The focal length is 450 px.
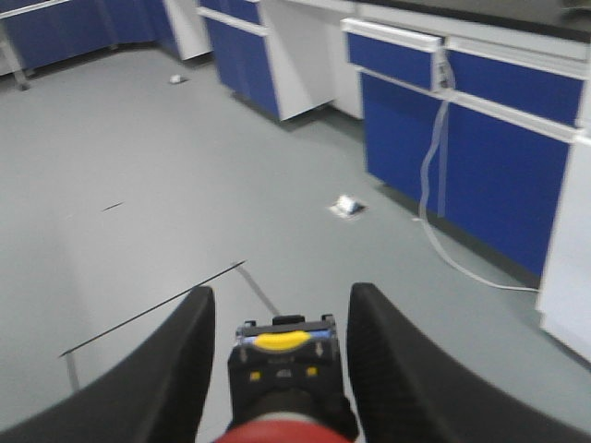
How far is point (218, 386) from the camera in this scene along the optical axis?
124.2cm

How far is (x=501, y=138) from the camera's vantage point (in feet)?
3.839

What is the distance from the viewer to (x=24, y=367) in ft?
4.589

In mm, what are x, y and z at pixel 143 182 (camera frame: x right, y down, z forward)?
(-681, -91, 2206)

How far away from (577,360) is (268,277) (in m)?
0.892

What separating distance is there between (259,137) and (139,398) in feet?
7.707

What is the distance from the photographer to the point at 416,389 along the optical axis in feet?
0.240

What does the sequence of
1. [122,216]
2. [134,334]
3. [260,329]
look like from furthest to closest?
[122,216], [134,334], [260,329]

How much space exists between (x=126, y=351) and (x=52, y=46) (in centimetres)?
344.2

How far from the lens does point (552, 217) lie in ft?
3.768

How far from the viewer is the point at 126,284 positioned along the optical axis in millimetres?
1631

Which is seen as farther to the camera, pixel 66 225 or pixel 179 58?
pixel 179 58

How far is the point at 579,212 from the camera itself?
0.932 meters

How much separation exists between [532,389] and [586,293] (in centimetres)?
27.1

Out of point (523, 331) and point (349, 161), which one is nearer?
point (523, 331)

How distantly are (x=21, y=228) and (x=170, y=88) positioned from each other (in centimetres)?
153.7

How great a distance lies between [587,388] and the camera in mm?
1077

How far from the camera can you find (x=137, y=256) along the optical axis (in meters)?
1.752

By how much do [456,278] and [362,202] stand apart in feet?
1.642

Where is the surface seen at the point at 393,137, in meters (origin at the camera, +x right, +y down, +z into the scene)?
(0.372, -0.219, 1.559)

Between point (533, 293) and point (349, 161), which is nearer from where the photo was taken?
point (533, 293)

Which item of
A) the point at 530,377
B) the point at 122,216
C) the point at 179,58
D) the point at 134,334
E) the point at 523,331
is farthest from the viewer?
the point at 179,58

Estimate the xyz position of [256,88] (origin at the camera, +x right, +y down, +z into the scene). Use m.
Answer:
(-0.153, -0.606, 2.447)
